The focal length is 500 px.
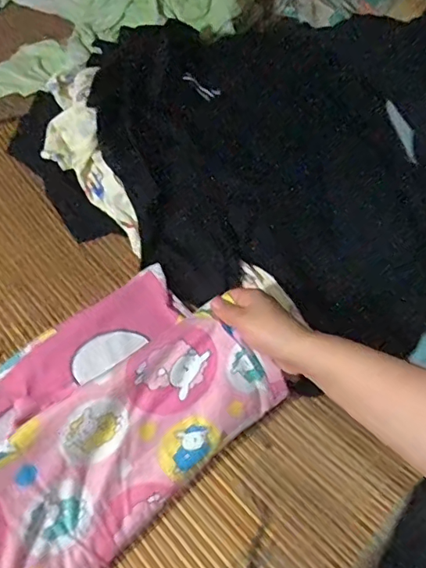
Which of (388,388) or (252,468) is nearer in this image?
(388,388)

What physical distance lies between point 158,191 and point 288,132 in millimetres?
182

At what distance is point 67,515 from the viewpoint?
441 mm

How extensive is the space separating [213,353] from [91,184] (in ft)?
1.063

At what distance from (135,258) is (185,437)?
11.01 inches

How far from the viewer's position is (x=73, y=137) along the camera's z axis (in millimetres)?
699

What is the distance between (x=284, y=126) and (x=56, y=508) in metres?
0.452

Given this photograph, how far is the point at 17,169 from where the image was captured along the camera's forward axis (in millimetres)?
725

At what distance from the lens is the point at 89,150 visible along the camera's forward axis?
2.223ft

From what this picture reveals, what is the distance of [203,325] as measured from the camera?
0.501m

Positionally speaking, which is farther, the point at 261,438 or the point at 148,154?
the point at 148,154

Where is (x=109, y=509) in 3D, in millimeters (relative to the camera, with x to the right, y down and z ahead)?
(-91, 199, 456)

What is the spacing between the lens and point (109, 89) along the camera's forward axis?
68.5cm

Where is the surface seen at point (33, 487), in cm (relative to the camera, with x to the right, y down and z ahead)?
(-14.7, 16.7, 42.7)

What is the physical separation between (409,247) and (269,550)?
0.320 meters

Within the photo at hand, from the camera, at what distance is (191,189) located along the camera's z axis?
635mm

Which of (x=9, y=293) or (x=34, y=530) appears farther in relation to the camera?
(x=9, y=293)

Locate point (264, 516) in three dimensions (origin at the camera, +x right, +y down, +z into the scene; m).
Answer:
(0.050, 0.222, 0.486)

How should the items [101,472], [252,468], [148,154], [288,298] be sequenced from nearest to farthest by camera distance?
[101,472], [252,468], [288,298], [148,154]

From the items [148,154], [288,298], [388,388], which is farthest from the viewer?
[148,154]

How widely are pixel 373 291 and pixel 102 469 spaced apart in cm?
32.7

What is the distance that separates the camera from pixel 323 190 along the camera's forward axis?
552 millimetres

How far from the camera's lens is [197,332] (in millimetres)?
498
